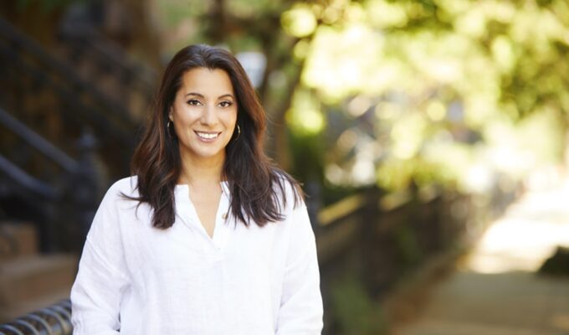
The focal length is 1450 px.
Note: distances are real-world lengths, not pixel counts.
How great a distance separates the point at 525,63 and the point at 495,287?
4326 millimetres

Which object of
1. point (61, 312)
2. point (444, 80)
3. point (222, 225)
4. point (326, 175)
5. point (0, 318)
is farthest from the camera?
point (444, 80)

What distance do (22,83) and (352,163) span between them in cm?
1279

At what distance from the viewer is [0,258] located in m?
12.5

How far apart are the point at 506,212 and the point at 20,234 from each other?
3085cm

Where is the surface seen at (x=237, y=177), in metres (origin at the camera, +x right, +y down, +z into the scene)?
(-0.14, 0.03, 4.42)

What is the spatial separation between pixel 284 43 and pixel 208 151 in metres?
15.6

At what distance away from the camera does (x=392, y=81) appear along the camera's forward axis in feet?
82.2

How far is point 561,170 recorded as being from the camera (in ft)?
248

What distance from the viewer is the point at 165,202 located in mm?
4159

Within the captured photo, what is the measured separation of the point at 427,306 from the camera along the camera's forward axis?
18521 mm

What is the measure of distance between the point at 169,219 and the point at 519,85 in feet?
43.9

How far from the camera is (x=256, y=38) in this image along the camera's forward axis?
46.0 feet

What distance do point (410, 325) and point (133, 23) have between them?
5036 mm

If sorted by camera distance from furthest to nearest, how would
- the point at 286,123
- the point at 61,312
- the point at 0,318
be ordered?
1. the point at 286,123
2. the point at 0,318
3. the point at 61,312

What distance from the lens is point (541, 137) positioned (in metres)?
41.3

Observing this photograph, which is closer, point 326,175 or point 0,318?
point 0,318

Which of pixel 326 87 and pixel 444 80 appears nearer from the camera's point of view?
pixel 326 87

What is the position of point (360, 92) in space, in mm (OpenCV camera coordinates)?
(1356, -1341, 25934)

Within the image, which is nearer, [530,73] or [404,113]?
[530,73]

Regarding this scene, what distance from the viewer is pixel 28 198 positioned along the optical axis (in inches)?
529

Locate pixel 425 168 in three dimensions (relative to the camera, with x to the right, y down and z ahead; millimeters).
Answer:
(2805, 25, 28807)

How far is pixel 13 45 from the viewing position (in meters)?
17.0
